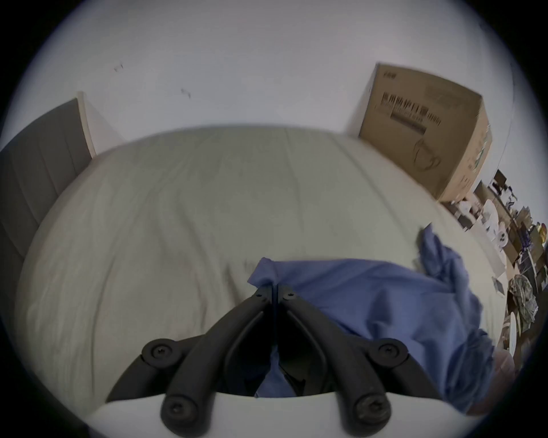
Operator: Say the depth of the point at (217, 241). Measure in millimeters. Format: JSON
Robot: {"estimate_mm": 207}
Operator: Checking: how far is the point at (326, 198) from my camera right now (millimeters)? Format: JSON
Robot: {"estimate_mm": 300}
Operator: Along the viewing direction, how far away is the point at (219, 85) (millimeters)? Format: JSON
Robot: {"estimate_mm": 495}
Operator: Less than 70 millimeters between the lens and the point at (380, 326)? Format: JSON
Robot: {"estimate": false}
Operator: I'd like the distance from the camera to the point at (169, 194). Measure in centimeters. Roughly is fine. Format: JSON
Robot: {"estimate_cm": 27}
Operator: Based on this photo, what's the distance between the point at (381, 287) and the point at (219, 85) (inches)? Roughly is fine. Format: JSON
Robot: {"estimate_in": 32}
